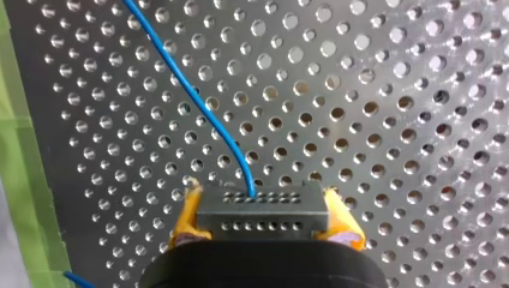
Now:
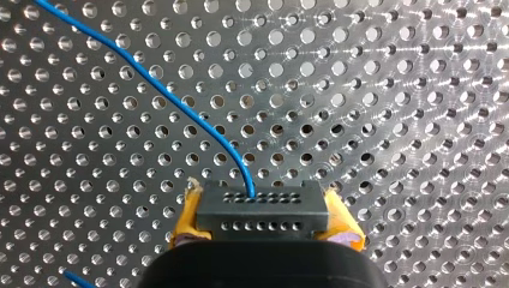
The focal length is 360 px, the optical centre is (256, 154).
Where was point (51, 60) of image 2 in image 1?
[185, 63]
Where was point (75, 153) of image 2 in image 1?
[216, 155]
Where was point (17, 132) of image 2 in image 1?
[156, 142]
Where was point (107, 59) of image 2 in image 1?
[242, 51]
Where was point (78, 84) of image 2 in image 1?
[215, 83]
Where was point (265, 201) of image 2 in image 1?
on the gripper
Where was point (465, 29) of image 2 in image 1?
out of view
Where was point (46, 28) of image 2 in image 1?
[178, 30]
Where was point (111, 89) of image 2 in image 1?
[248, 82]
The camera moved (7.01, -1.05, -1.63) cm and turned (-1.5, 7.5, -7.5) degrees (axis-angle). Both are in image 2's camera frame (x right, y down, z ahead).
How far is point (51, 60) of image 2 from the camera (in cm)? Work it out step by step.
In image 1: (185, 63)
Lens distortion: small
With the camera's turn undone = (185, 63) rotated by (1.5, -7.5, 7.5) degrees = (148, 38)
Shift in x = 148 - 51 = 97 px
Pixels from centre = 148 - 256 = -108 px
Depth = (focal length · move right - pixels from centre · move ahead) / shift = (360 · 7.01 - (-108) · (-1.63)) / 97 = (2523.6 - 176.04) / 97 = 2347.56 / 97 = 24.2 cm
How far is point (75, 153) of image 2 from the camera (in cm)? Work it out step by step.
In image 1: (216, 155)
Lens distortion: small
With the camera's turn undone = (216, 155) rotated by (1.5, -7.5, 7.5) degrees = (168, 137)
Shift in x = 168 - 75 = 93 px
Pixels from centre = 168 - 256 = -88 px
Depth = (focal length · move right - pixels from centre · move ahead) / shift = (360 · 7.01 - (-88) · (-1.63)) / 93 = (2523.6 - 143.44) / 93 = 2380.16 / 93 = 25.6 cm
